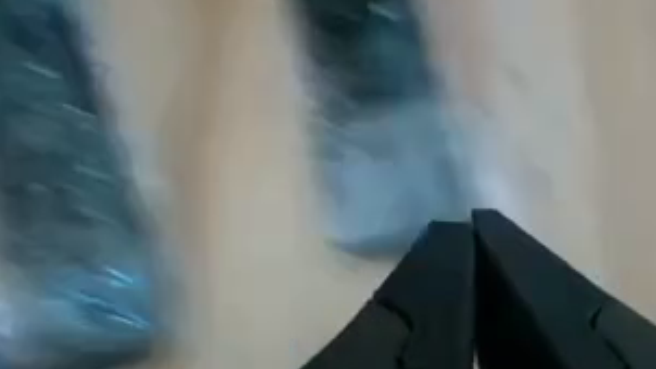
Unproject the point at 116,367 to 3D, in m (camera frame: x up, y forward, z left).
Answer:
(-0.032, 0.134, 0.037)

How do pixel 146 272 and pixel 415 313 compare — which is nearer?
pixel 415 313

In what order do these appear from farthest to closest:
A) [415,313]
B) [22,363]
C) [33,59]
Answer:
[33,59] > [22,363] > [415,313]

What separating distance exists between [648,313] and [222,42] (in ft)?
0.349

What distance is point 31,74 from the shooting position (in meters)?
0.152

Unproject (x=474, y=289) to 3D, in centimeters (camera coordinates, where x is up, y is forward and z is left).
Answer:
(-1.2, 8.2, -1.7)

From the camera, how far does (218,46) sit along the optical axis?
0.510ft

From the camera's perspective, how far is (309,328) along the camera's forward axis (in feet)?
0.450

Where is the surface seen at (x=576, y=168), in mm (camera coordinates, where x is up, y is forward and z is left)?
(3, 148, -54)

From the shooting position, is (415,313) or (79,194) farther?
(79,194)

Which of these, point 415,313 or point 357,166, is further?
point 357,166

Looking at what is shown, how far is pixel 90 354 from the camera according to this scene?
134 mm

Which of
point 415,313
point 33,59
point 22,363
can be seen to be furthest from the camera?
point 33,59

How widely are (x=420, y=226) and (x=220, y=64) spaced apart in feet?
0.182

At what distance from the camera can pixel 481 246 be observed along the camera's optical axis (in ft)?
0.299

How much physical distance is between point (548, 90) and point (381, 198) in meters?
0.046

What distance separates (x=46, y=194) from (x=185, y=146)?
0.028 m

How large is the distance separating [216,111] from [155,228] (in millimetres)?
27

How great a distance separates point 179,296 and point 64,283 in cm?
2.1

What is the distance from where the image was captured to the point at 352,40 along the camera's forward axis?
157 millimetres

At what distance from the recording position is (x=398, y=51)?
0.156m

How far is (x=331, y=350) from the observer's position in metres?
0.068

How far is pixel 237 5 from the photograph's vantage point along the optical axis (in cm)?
15.9
